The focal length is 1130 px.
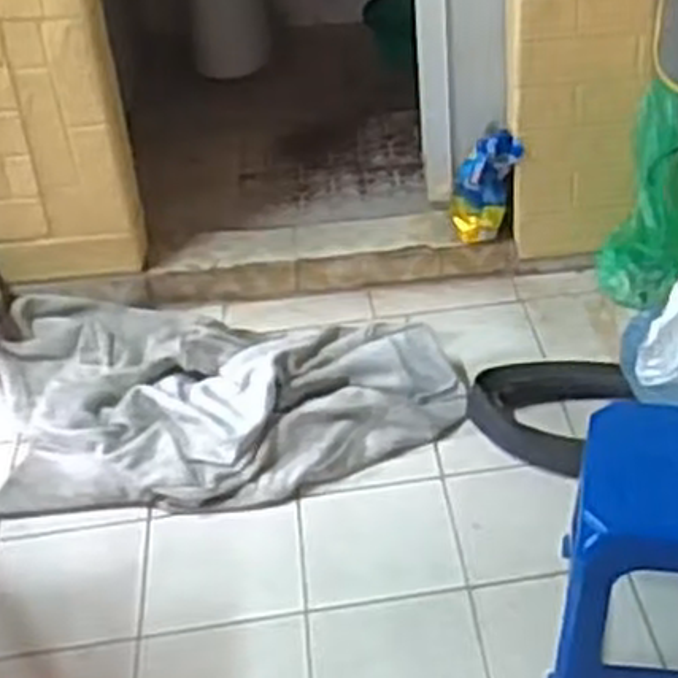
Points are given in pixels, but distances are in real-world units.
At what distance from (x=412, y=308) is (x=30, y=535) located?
66.9 centimetres

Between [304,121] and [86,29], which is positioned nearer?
[86,29]

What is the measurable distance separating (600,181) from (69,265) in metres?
0.854

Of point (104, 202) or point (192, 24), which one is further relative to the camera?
point (192, 24)

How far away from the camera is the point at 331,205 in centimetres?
204.7

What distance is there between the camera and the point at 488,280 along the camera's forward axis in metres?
1.863

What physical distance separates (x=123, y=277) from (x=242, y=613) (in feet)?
2.156

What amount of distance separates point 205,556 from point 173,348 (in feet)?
1.142

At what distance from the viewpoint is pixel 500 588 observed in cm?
137.2

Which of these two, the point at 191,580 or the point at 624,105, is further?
the point at 624,105

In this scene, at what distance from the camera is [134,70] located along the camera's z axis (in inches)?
101.65

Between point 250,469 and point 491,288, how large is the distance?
0.534 m

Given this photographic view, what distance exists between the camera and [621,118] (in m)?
1.718

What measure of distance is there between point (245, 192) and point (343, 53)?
46.4 cm

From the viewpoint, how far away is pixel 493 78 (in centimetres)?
177.4

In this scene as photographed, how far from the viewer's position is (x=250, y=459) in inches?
61.55

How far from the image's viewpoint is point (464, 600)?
1374 millimetres

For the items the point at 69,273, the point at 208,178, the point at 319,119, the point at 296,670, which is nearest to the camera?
the point at 296,670

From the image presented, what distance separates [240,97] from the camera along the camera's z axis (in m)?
2.503

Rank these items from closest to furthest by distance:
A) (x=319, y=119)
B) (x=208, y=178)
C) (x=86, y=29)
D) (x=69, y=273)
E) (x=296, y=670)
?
(x=296, y=670), (x=86, y=29), (x=69, y=273), (x=208, y=178), (x=319, y=119)

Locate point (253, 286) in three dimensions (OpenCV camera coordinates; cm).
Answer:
(-13.8, -8.7, 187.4)

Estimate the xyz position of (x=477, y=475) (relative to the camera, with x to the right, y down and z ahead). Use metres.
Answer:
(0.186, 0.183, 1.529)

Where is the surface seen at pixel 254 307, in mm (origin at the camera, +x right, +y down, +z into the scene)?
(-135, -53, 1873)
